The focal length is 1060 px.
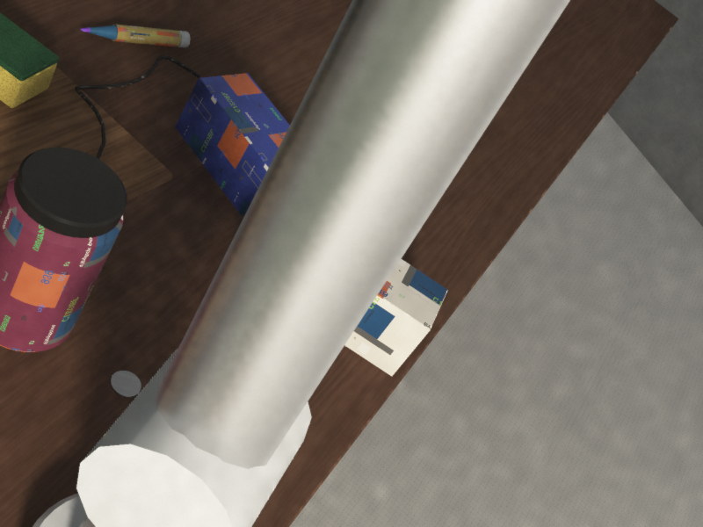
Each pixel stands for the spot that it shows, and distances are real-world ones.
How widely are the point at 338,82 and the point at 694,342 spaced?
2526 millimetres

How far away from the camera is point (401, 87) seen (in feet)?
1.312

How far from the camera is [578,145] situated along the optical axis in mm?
1474

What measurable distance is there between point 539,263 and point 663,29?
86.2cm

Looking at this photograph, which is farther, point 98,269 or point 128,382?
point 128,382

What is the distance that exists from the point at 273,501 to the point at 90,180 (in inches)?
11.29

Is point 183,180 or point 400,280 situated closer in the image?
point 400,280

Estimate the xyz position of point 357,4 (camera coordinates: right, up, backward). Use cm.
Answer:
(0.2, 10.0, -41.1)

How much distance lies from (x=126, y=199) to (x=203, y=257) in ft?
0.724

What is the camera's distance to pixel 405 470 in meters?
2.000

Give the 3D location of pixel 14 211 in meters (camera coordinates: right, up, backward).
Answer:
(-0.232, 0.036, -0.734)

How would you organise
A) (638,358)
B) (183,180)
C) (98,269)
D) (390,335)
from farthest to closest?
1. (638,358)
2. (183,180)
3. (390,335)
4. (98,269)

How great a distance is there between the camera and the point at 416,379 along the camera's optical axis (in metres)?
2.180

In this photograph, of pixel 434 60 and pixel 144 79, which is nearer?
pixel 434 60

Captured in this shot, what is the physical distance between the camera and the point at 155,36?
1.151 m

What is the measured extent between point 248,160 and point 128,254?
0.510ft

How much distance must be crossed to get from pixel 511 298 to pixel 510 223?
4.194 feet

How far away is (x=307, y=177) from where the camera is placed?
441 mm

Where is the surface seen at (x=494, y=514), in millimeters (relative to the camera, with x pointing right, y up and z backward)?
(273, -479, -2032)

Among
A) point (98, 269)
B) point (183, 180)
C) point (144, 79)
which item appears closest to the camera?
point (98, 269)

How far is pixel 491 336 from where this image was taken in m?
2.387

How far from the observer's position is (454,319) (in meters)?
2.367

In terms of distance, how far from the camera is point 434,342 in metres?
2.282
